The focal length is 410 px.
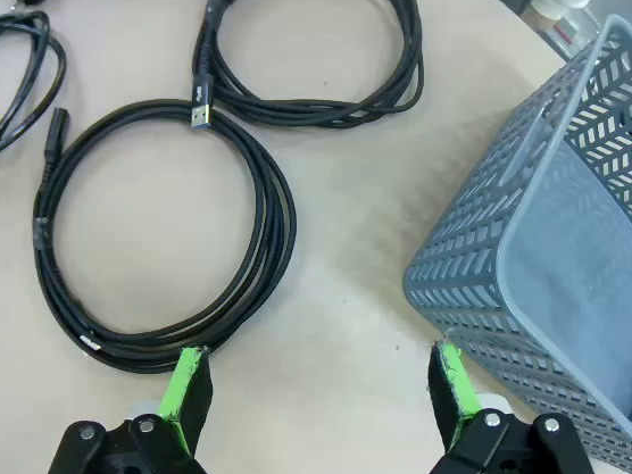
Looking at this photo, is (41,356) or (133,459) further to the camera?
(41,356)

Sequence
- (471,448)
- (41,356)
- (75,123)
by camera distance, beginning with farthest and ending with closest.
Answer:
(75,123)
(41,356)
(471,448)

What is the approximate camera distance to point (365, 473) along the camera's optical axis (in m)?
0.243

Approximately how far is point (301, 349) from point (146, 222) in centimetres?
12.6

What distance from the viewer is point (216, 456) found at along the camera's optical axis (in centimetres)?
23.0

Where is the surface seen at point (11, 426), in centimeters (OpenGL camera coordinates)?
(-21.0, -13.0, -20.6)

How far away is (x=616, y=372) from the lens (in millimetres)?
285

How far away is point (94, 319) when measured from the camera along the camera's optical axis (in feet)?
0.747

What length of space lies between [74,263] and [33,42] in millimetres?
182

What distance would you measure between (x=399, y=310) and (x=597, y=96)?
221 mm

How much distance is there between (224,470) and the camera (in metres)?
0.229

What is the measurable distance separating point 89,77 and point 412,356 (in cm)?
29.8

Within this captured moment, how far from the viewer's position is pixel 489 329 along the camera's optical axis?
0.600 feet

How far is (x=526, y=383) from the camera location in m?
0.215

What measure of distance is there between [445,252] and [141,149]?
0.198 meters

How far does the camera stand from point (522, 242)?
28.2 centimetres

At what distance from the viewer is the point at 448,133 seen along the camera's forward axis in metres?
0.288

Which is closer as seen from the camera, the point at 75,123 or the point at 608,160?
the point at 75,123

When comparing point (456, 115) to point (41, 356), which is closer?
point (41, 356)

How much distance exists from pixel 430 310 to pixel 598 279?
0.179 meters

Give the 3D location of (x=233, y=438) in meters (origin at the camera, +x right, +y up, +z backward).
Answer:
(-0.052, -0.126, -0.234)

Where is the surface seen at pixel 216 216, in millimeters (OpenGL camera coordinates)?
(-62, 13, -251)

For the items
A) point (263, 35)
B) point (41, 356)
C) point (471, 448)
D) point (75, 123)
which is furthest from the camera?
point (263, 35)
